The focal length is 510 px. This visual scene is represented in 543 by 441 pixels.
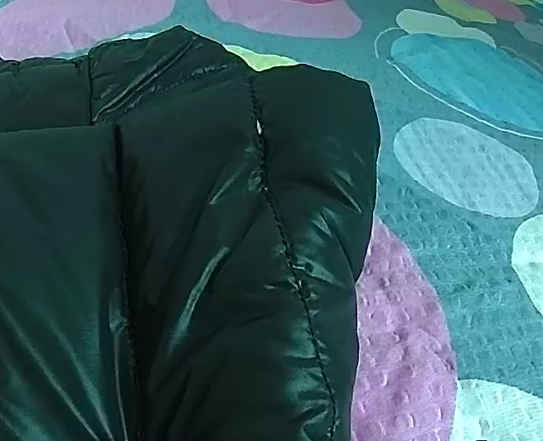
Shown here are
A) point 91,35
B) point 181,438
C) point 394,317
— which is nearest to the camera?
point 181,438

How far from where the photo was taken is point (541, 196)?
0.219m

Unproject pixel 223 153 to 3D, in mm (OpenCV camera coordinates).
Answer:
(-14, -19, 145)

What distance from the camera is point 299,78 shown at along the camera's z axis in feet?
0.560

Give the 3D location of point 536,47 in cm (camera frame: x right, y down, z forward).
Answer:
(23.9, -17.3, 41.3)

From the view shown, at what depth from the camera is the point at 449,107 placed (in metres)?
0.275

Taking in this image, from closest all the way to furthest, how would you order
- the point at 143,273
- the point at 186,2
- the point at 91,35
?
the point at 143,273 < the point at 91,35 < the point at 186,2

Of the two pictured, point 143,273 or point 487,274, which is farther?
point 487,274

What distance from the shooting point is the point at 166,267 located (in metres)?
0.126

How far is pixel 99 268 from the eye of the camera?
0.128m

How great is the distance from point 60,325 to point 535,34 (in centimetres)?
50.8

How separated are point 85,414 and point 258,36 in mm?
272

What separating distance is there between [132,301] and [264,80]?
0.281 ft

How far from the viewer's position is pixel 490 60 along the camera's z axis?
1.155ft

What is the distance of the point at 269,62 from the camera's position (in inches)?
11.25

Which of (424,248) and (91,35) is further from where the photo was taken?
(91,35)

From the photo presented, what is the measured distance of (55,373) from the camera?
10.4 centimetres

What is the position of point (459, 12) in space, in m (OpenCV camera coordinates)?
(0.174, -0.209, 0.442)

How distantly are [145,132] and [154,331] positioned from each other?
0.234ft

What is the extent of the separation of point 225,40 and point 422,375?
0.243 metres

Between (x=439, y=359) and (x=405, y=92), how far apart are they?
182 millimetres

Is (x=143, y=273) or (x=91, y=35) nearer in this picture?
(x=143, y=273)

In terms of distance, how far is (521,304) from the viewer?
0.163 m
